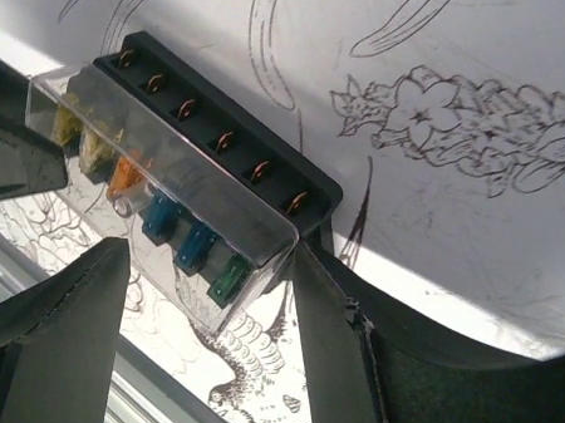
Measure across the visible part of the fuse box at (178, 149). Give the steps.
True span ≈ 6.2 cm
Endpoints: (104, 235), (226, 96)
Span in the image = sqrt((226 - 104)^2 + (235 - 96)^2) = 185 px
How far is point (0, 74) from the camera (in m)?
0.172
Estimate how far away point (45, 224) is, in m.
0.277
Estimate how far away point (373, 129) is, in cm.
13.9
